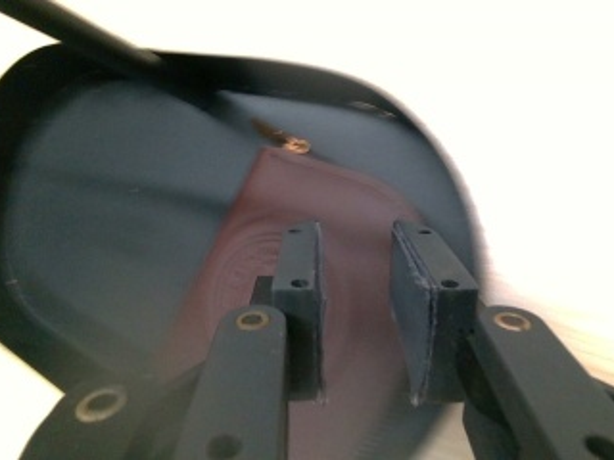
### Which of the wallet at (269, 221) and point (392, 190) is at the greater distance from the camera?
The wallet at (269, 221), I'd say.

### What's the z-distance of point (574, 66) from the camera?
Its depth is about 0.130m.

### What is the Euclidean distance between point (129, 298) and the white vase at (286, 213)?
I don't see a white vase.

